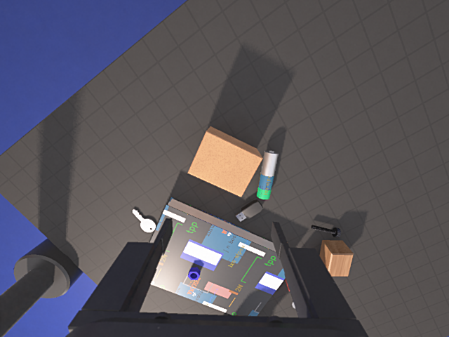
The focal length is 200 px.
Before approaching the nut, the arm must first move 4.6 cm left and 17.6 cm down.
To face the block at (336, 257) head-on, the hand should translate 16.0 cm right and 13.4 cm down.
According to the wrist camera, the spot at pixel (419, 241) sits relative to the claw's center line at 13.0 cm down.
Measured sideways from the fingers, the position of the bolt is 16.2 cm right.
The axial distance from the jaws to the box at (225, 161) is 10.4 cm.
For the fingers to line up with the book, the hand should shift 0.6 cm left.
